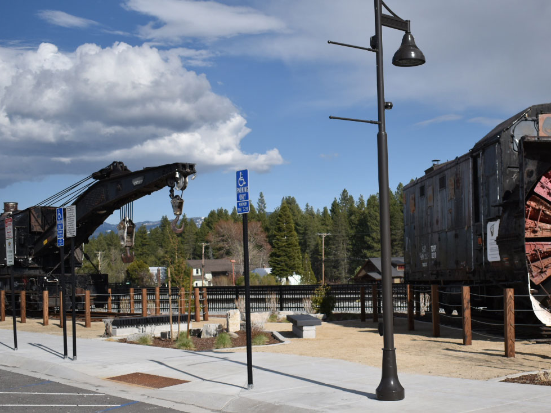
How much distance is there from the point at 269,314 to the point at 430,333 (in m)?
8.70

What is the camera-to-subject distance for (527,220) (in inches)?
594

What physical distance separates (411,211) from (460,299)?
524 centimetres

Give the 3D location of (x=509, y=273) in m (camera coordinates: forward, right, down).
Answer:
(15.44, 5.52, 1.59)

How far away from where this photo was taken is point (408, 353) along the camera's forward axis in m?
13.9

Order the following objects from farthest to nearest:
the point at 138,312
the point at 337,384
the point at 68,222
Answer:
1. the point at 138,312
2. the point at 68,222
3. the point at 337,384

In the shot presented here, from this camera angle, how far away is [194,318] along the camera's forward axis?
24.6 m

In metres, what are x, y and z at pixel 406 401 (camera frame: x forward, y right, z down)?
(8.63, 1.71, 2.54)

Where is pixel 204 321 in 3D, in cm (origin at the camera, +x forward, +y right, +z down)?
(2421, -252, 409)

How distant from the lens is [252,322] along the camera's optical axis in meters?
19.8

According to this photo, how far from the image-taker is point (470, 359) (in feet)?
41.8

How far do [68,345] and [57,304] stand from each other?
11594mm

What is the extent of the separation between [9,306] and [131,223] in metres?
9.99

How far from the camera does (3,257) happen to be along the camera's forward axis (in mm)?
29128

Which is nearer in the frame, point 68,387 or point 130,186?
point 68,387

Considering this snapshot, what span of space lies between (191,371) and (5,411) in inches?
144

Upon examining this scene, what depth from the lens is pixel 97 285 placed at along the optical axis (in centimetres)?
2901

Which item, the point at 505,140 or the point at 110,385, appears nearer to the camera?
the point at 110,385

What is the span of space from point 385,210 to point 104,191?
1826 centimetres

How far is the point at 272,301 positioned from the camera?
31073 mm

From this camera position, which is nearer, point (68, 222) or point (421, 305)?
point (68, 222)

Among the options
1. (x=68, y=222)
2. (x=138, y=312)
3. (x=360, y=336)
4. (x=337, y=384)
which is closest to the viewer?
(x=337, y=384)

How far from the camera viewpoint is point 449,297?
20.2 meters
